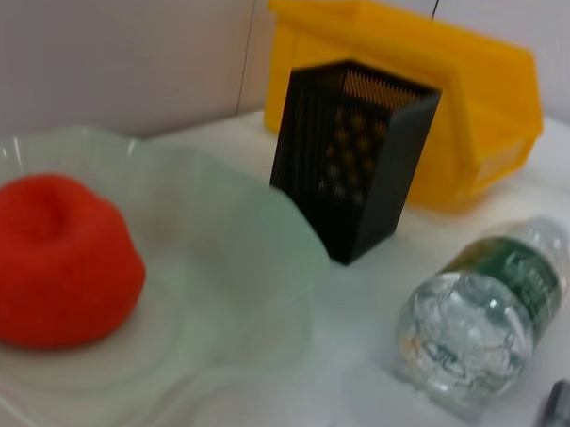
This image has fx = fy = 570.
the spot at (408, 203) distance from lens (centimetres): 45.6
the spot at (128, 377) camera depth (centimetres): 25.7
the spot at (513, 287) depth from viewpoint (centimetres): 27.4
